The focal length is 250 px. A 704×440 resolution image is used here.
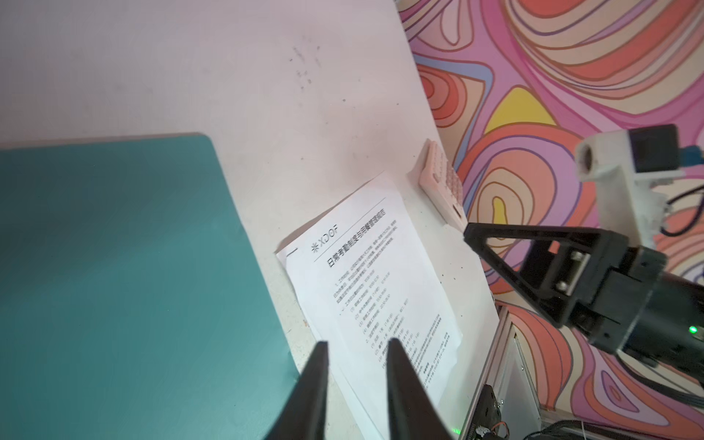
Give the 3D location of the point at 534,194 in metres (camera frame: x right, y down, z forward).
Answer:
(0.359, -0.040, 0.491)

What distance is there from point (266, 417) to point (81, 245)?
0.168m

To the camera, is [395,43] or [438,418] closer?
[438,418]

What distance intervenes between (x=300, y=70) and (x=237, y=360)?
28.1 centimetres

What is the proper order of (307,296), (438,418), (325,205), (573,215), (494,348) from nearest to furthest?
(438,418), (307,296), (325,205), (573,215), (494,348)

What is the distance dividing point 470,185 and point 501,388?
396 mm

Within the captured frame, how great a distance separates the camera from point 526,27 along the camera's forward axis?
423 mm

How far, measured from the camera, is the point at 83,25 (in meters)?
0.163

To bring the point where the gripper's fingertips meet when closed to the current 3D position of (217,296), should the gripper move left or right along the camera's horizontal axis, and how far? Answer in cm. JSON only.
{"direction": "left", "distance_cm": 10.3}

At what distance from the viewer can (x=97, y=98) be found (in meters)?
0.162

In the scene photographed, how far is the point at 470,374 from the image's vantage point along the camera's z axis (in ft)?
1.393

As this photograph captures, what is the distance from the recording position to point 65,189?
0.144m

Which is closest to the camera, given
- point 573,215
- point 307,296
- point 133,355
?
point 133,355

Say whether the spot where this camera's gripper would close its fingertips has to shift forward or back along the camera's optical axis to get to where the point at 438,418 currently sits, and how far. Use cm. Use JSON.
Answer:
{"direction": "back", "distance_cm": 3.4}

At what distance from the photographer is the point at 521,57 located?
17.28 inches

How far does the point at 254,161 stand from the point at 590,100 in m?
0.523

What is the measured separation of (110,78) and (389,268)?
1.008ft

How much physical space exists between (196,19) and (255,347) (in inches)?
10.49

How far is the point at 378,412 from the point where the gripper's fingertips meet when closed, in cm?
23.6

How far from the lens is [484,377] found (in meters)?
0.458

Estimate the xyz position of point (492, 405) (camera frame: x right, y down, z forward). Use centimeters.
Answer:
(24.9, 31.8, 44.1)

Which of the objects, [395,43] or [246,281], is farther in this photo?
[395,43]

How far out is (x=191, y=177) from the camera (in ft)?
0.622

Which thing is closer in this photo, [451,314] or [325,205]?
[325,205]

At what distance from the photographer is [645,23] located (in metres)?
0.343

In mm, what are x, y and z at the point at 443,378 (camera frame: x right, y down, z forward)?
(133, 227, 367)

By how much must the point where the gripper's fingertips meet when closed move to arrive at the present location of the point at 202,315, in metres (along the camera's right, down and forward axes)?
(-0.109, 0.016, 0.084)
